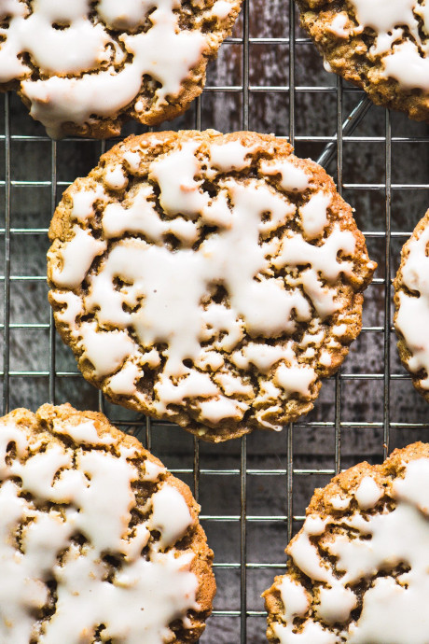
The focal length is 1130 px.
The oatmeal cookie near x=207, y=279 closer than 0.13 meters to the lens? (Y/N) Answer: N
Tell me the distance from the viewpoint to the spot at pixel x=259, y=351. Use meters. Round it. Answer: Depth: 0.28 meters.
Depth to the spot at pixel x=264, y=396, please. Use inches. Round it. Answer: I'd estimate 11 inches.
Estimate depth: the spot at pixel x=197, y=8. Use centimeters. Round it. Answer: Approximately 29 centimeters.
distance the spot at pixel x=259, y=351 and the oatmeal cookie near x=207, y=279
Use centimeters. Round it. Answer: roughly 2 centimeters
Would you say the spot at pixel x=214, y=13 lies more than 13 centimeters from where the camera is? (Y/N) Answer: Y
